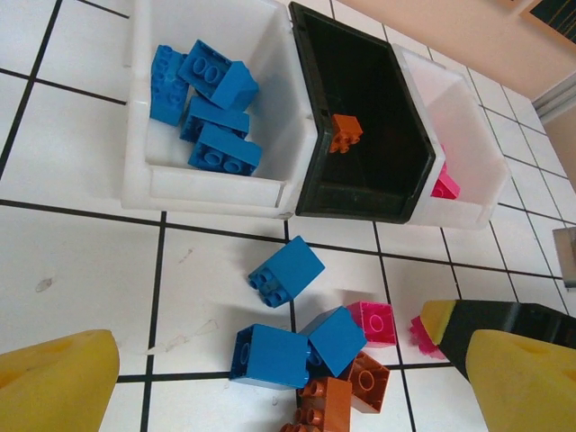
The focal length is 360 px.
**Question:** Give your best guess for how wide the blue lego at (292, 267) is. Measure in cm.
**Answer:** 3.0 cm

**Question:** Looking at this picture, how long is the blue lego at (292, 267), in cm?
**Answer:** 4.9 cm

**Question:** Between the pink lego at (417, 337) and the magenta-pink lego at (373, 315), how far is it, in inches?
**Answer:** 2.6 in

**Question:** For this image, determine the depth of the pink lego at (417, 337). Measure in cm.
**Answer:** 31.2 cm

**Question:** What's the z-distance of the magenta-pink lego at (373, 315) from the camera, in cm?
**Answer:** 27.7 cm

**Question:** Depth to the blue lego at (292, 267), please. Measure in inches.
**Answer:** 9.9 in

